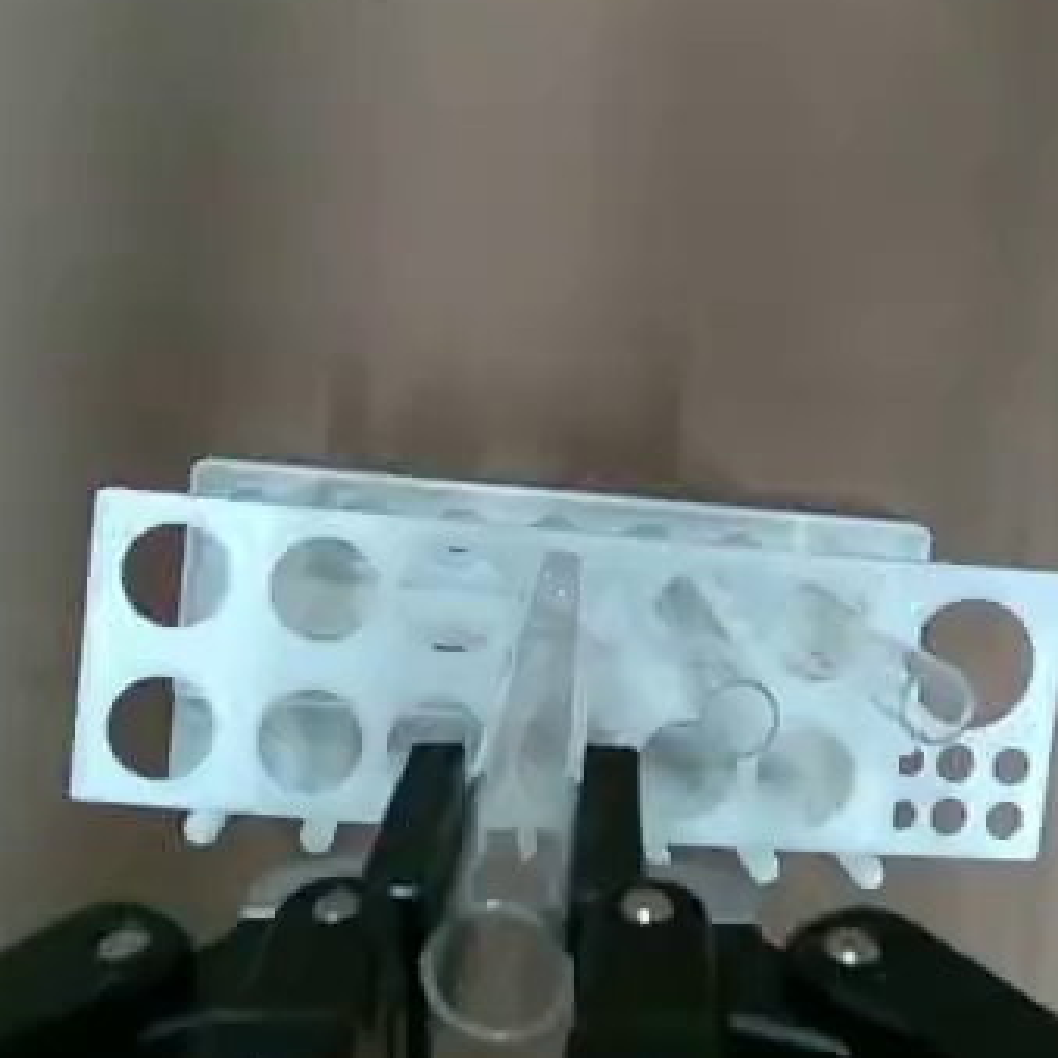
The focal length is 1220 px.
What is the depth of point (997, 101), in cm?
37.4
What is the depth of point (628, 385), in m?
0.367
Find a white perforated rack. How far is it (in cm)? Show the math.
Location: (354, 597)
Opposite edges: (86, 638), (1052, 725)
Size in the image = √((1052 − 86)² + (725 − 638)²) = 970 px
Actual size ≈ 22.1 cm
Distance from the camera = focal length × actual size / size in the image = 1220 × 22.1 / 970 = 27.8 cm
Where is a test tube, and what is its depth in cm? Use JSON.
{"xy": [494, 962], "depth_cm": 11.8}
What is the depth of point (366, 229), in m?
0.358
